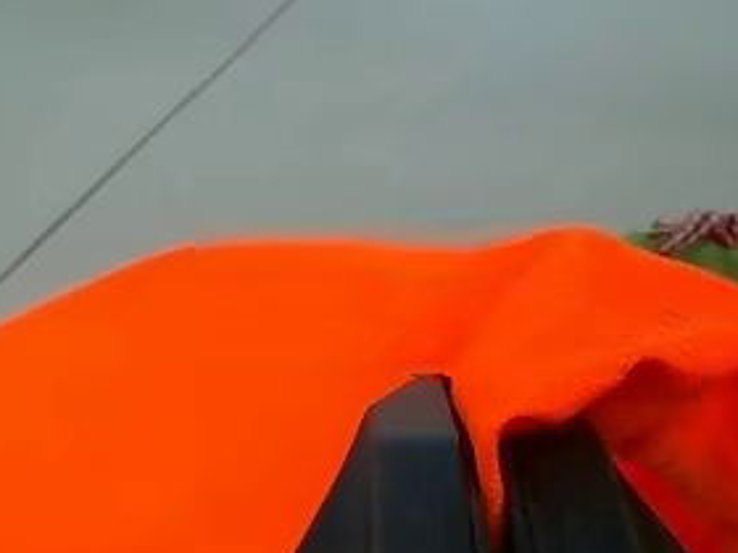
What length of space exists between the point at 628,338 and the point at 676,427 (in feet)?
0.03

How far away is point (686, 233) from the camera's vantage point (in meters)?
0.23

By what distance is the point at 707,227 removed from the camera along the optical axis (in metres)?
0.23

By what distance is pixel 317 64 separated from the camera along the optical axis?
0.37 meters

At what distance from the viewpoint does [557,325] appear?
93mm

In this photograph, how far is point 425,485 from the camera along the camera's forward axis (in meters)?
0.07

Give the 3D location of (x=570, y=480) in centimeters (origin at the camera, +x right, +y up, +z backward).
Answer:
(1.4, -1.5, -7.3)

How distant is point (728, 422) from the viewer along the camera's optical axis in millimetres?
97

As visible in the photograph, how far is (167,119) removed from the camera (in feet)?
1.15

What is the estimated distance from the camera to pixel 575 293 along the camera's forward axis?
0.10m

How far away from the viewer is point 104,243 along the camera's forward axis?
0.29m

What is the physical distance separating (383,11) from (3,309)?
199mm

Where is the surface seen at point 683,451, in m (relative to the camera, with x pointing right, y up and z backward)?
(0.029, -0.016, -0.096)

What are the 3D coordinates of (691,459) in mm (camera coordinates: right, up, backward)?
(30, -17, -97)

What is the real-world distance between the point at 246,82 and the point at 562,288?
28.2cm
